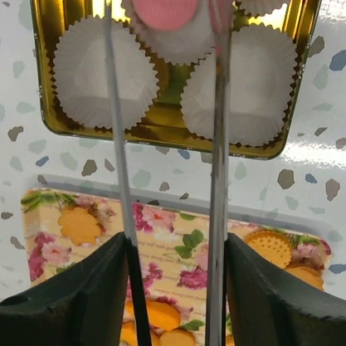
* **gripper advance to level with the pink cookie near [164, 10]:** 153 millimetres.
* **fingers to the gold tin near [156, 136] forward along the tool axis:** 103 millimetres.
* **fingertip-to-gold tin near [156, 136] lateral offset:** Left 15 millimetres.
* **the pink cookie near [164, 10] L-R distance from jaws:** Left 8 millimetres.
